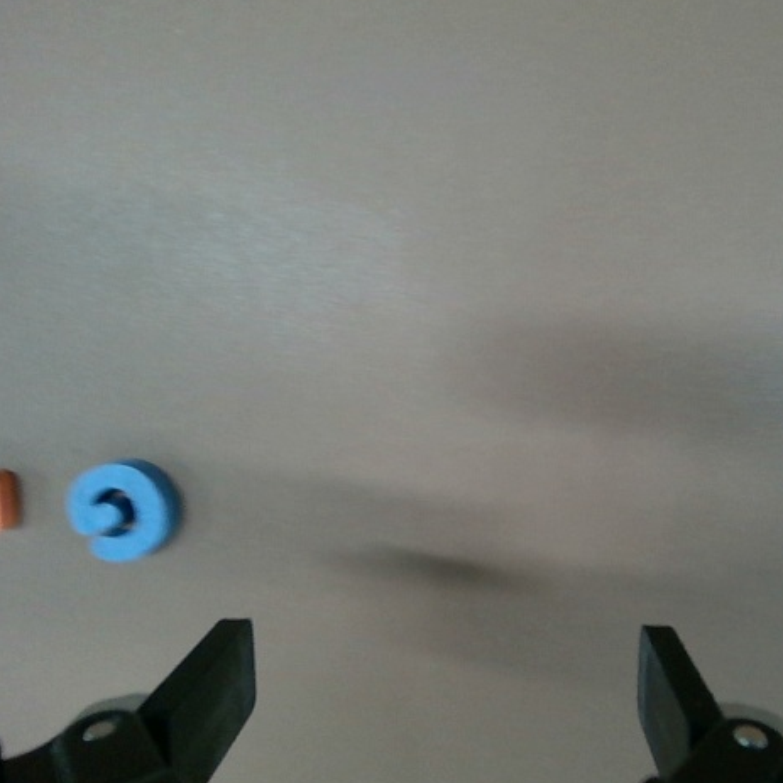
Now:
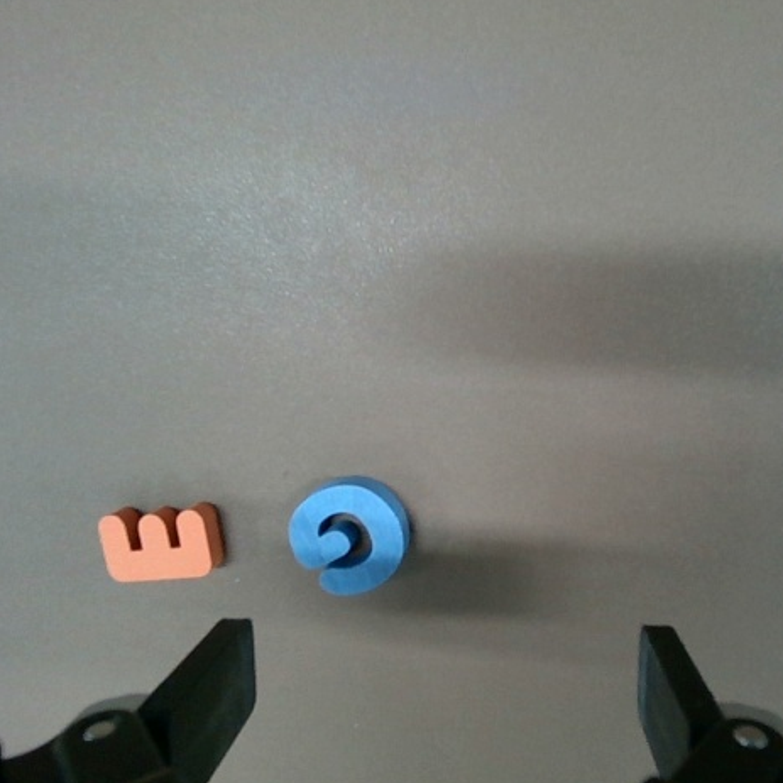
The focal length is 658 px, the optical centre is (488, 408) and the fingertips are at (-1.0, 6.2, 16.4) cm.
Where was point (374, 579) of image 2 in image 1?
[140, 550]
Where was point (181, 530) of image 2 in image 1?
out of view
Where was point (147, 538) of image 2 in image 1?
out of view
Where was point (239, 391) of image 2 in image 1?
[41, 375]
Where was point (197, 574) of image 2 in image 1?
out of view
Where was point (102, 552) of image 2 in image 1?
out of view
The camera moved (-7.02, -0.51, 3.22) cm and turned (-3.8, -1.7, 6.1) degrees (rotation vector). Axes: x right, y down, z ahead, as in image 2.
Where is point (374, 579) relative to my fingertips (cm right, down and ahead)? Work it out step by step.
Match in image 1: (140, 550)
Lens distortion: small
With the camera's turn undone = (140, 550) rotated by (3.8, 1.7, -6.1) degrees = (183, 537)
Shift in x = 183 − 374 = -191 px
Pixels from centre = 183 − 488 = -305 px
Depth = (focal length × move right − pixels from centre × move ahead) / shift = (658 × (-7.02) − (-305) × 3.22) / (-191) = (-4619.16 − (-982.1)) / (-191) = -3637.06 / (-191) = 19.0 cm
Right of the camera = (x − centre x) × depth / focal length = (374 − 488) × 19.0 / 658 = -3.3 cm
Down from the camera = (y − centre y) × depth / focal length = (579 − 408) × 19.0 / 658 = 4.9 cm
From the fingertips = (right, down, depth) − fingertips = (-3.3, 4.9, 19.0) − (-1.0, 6.2, 16.4) = (-2.3, -1.3, 2.6) cm
Between the fingers? no
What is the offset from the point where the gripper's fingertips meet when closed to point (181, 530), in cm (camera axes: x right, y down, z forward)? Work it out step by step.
Match in image 1: out of view, so can't triangulate
Estimated depth ≈ 18.4 cm
Right of the camera = (x − centre x) × depth / focal length = (181 − 488) × 18.4 / 658 = -8.6 cm
Down from the camera = (y − centre y) × depth / focal length = (530 − 408) × 18.4 / 658 = 3.4 cm
From the fingertips = (right, down, depth) − fingertips = (-8.6, 3.4, 18.4) − (-1.0, 6.2, 16.4) = (-7.6, -2.8, 2.0) cm
Between the fingers? no
